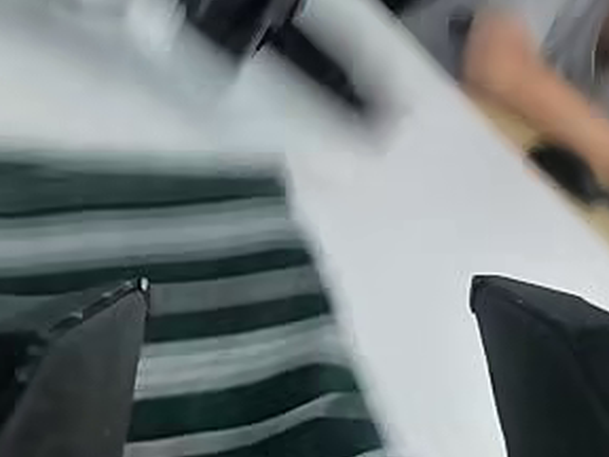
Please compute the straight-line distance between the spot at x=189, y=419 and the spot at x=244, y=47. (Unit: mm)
Roughly 167 mm.
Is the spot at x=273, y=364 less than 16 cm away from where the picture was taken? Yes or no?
no
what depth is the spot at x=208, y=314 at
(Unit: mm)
Close to 230 mm.
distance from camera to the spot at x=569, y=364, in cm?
It's about 6.9 cm away.
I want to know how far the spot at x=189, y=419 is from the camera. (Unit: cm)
19.2 cm or so.
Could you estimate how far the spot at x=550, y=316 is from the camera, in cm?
Around 7.6 cm.
